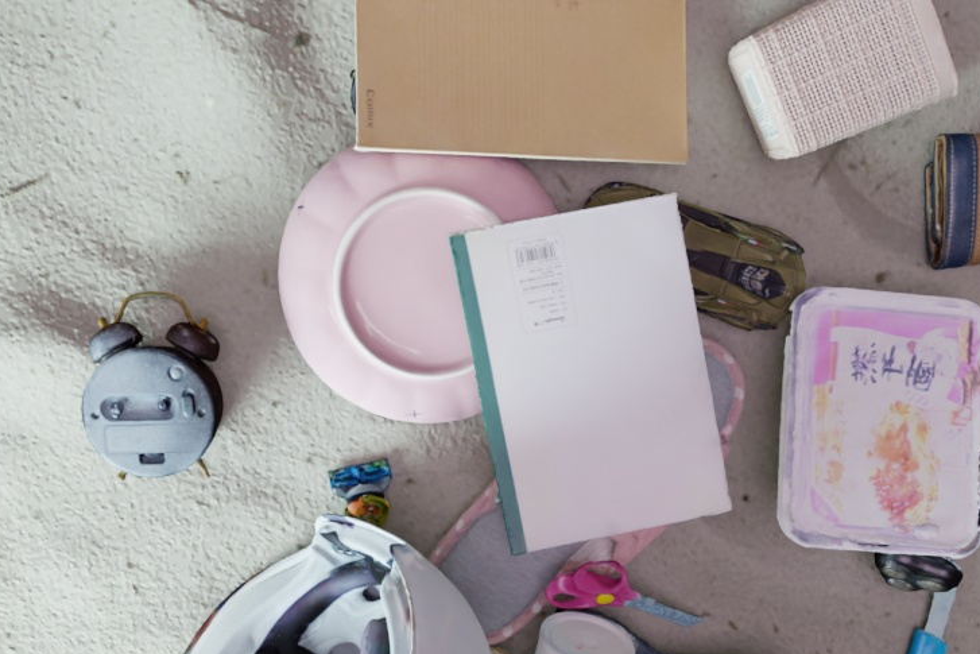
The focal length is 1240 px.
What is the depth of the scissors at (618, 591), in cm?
84.9
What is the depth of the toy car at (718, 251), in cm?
82.0
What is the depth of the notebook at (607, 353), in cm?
79.2
